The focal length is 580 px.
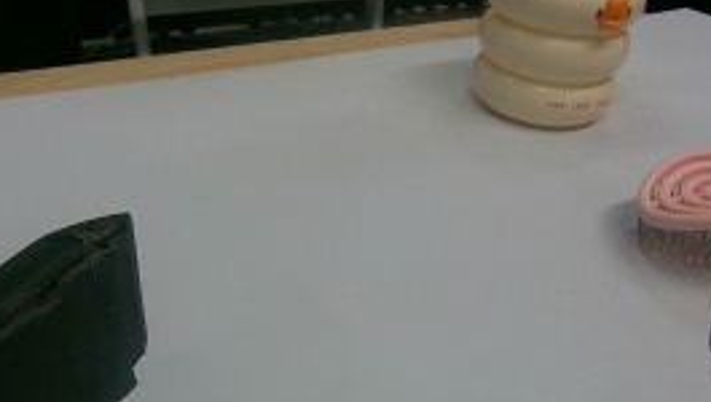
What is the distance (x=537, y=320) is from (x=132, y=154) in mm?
243

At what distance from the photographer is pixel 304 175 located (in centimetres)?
33.7

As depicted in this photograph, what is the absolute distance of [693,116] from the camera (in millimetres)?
436

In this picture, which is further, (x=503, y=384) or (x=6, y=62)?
(x=6, y=62)

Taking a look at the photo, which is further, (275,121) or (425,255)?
(275,121)

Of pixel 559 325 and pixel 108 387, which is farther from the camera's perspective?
pixel 559 325

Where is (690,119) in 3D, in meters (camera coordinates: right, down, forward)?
(0.253, -0.062, 0.433)

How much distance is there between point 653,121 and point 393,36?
277 millimetres

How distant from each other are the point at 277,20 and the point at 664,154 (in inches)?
78.78

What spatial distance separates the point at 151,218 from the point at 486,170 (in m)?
0.193

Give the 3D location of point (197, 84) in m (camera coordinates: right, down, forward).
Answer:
(-0.115, -0.085, 0.431)

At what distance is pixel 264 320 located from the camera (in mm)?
243

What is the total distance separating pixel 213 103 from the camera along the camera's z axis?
40.6 cm

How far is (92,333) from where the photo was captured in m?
0.075

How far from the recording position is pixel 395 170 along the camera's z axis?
34.7 cm

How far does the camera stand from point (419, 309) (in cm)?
25.3

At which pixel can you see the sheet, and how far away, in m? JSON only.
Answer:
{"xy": [339, 288], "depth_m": 0.262}

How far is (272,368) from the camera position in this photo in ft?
0.731
